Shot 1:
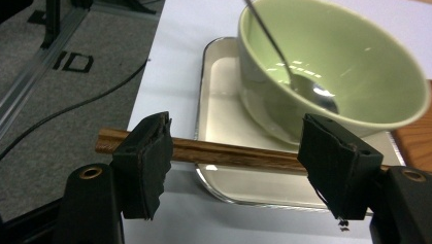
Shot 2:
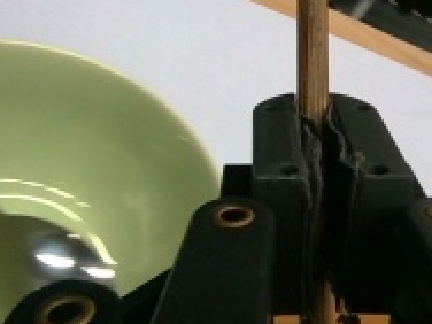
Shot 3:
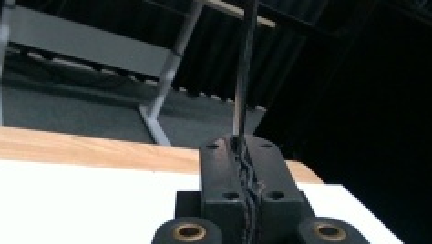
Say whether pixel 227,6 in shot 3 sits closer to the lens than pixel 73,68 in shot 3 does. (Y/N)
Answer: Y.
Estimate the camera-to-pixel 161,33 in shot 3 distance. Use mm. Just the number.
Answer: 2018
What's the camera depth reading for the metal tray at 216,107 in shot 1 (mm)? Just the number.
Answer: 177
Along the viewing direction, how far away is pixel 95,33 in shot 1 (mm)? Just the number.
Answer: 1081
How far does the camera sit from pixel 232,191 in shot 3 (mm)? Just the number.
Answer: 83
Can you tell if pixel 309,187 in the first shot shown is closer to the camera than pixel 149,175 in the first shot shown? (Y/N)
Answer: N.
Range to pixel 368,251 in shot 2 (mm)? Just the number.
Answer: 79
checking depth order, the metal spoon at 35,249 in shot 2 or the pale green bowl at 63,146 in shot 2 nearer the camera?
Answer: metal spoon
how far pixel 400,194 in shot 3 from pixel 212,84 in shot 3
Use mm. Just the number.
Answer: 1514
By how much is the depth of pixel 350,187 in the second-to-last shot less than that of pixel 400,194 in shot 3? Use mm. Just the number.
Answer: 1202
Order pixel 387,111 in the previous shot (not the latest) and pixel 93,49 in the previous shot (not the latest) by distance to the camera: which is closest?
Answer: pixel 93,49 in the previous shot (not the latest)
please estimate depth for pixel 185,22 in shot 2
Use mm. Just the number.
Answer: 355
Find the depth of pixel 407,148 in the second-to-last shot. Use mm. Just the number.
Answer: 382
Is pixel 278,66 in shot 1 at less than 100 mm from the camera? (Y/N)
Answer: N.
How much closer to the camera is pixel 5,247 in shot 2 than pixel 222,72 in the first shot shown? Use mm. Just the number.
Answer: 29
